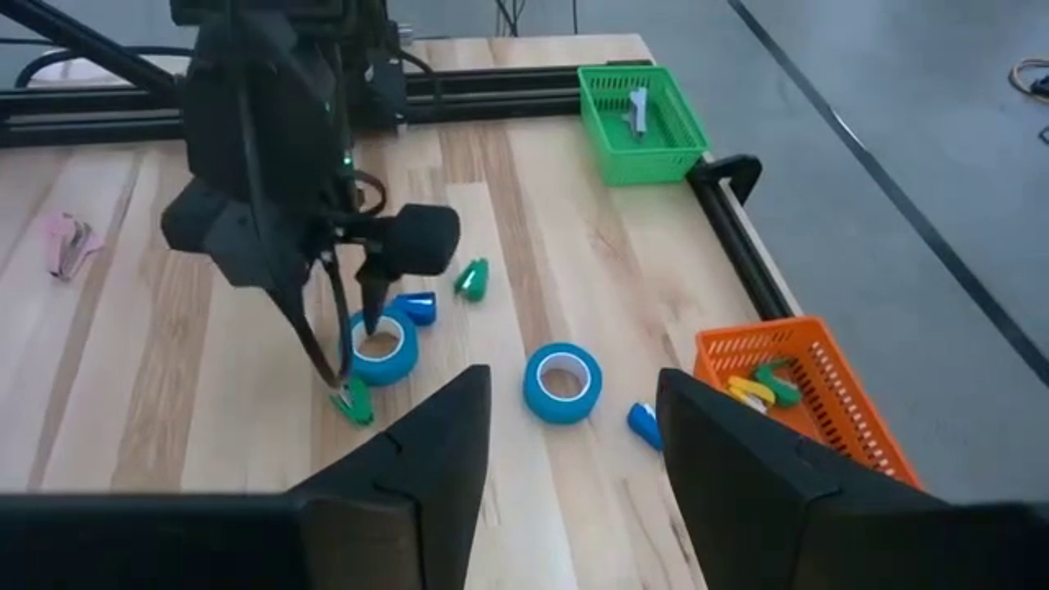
If you stood in front of the camera facing into its lens, which hand would be on the side of the orange bin at pixel column 836, row 418: right or left?
Answer: left
If this photo were mirrored left to right, would the part of the orange bin at pixel column 836, row 418 end up on the left half?
Answer: yes
